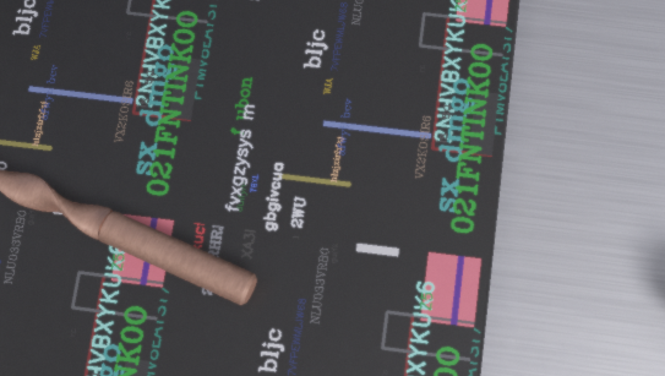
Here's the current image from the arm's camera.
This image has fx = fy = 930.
What depth would a depth sensor at the camera report for the box at (x=208, y=129)? A rough figure will do. Tell me briefly.

Maybe 227 mm.

Estimate depth: pixel (x=180, y=338). A rough figure will do. Tell me briefly.

I'd estimate 218 mm.

how far away is pixel (x=104, y=96) from the camera in this shot
A rough figure will do. Tell me briefly.

Maybe 230 mm.

